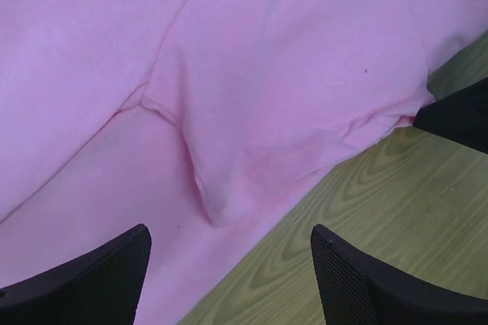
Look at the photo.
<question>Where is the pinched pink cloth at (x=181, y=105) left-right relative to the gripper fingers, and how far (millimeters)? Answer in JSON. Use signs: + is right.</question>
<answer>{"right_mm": -27}</answer>
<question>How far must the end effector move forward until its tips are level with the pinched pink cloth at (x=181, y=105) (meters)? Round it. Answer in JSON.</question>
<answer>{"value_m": 0.08}</answer>
